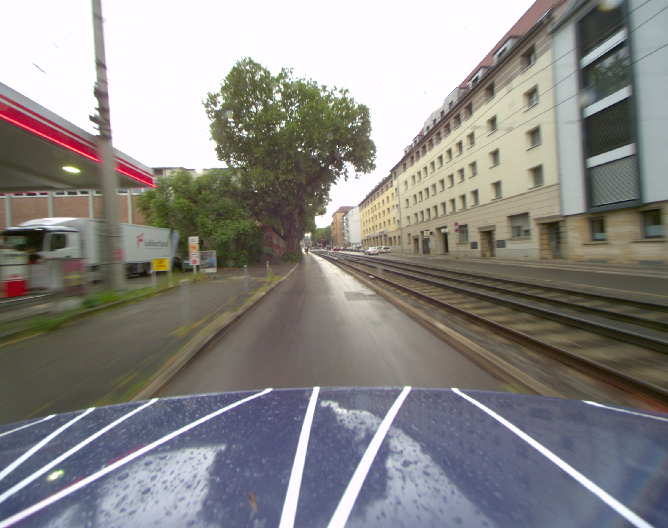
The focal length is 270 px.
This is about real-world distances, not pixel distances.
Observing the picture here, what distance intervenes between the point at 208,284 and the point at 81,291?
6243mm

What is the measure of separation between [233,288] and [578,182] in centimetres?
2179

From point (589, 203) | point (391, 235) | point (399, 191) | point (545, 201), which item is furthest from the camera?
point (391, 235)

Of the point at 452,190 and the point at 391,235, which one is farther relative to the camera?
the point at 391,235

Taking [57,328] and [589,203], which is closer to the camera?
[57,328]

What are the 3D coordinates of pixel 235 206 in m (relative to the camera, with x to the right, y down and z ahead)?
(-8.98, -5.21, 23.77)

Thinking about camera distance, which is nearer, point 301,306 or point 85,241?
point 301,306

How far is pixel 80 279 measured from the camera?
21.4 feet

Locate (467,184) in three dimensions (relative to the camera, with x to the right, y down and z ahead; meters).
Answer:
(14.10, -8.54, 29.38)

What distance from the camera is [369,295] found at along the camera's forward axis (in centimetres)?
989

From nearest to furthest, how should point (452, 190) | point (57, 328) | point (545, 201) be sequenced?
point (57, 328), point (545, 201), point (452, 190)

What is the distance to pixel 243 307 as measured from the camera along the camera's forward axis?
23.2 ft

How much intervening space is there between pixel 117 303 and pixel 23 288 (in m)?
4.45

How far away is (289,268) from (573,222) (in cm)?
2001

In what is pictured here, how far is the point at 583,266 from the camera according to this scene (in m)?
17.7

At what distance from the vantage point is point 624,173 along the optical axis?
1554cm

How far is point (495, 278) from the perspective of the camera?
14.0 m

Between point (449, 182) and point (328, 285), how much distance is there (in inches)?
1045

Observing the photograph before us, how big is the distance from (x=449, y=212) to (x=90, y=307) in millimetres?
34107

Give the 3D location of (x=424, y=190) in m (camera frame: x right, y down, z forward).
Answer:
(12.87, -10.62, 39.41)

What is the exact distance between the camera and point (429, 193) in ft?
123

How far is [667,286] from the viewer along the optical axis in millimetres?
11275

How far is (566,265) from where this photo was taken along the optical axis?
1895 centimetres
